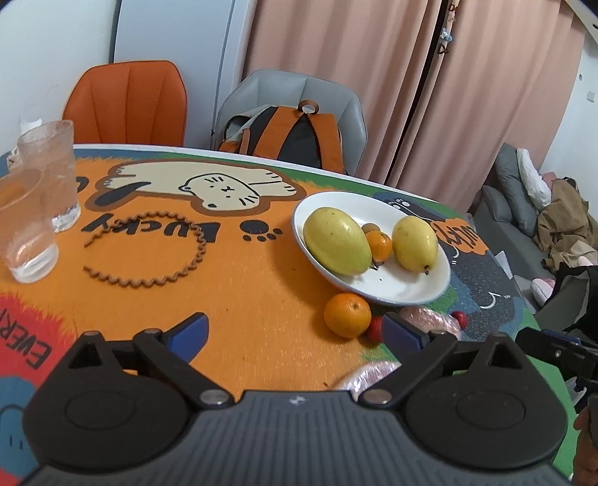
**Question:** Guess how far the spot at <102, 348> is from the lens.
**Answer:** 7.3 centimeters

**Question:** Guess how far the spot at <502, 294> is from the lens.
**Answer:** 36.6 centimeters

**Question:** Guess how far the spot at <193, 136> is from the lens.
**Answer:** 101.5 centimeters

